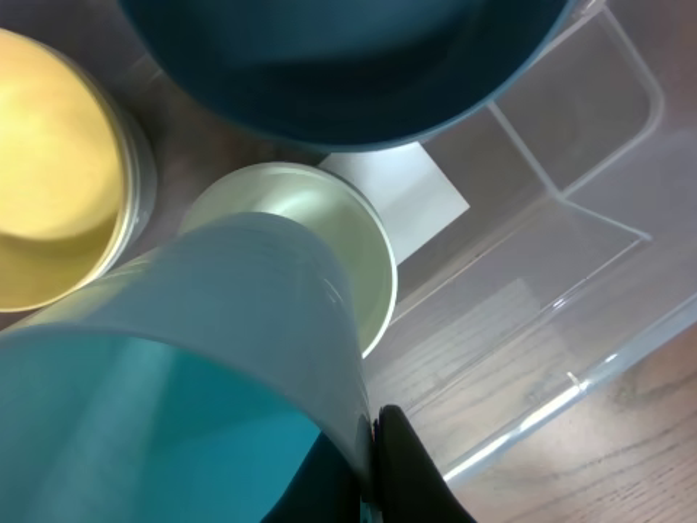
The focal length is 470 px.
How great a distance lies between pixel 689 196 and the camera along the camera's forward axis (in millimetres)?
258

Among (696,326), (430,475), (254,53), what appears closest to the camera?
(430,475)

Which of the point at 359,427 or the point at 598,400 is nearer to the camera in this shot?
the point at 359,427

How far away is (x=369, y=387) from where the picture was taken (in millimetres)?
283

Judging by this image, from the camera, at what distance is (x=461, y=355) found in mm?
278

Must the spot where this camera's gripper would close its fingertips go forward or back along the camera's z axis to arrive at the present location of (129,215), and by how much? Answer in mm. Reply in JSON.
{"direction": "forward", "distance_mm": 115}

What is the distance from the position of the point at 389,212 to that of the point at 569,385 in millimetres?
144

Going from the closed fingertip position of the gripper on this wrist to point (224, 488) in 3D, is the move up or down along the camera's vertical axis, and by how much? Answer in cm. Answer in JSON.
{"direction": "down", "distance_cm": 2.7}

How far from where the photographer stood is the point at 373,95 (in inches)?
8.36

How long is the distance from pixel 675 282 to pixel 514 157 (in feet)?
0.39

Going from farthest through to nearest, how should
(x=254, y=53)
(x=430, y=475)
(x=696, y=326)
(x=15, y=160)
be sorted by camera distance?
1. (x=696, y=326)
2. (x=15, y=160)
3. (x=254, y=53)
4. (x=430, y=475)

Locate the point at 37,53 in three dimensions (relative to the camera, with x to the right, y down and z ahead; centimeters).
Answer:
(-12.8, -8.6, 19.4)

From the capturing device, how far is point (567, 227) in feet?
0.86

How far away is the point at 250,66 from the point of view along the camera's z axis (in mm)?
209

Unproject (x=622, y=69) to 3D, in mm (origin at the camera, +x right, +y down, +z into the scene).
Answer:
(146, -103, 247)

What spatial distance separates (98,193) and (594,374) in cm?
24.0

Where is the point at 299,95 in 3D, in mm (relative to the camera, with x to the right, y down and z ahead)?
(-22, -74, 211)

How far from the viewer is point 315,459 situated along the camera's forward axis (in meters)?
0.07

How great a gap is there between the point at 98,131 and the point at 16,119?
4.2 cm

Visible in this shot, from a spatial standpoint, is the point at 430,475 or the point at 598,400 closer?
the point at 430,475

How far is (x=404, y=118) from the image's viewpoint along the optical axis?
0.18m

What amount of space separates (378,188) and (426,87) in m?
0.07

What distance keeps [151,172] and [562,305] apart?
0.24 m

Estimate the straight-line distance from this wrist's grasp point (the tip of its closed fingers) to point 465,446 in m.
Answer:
0.22

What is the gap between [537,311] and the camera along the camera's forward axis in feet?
0.89

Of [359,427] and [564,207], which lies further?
[564,207]

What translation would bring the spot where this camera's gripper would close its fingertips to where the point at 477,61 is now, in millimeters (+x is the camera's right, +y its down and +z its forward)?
(50, -113, 91)
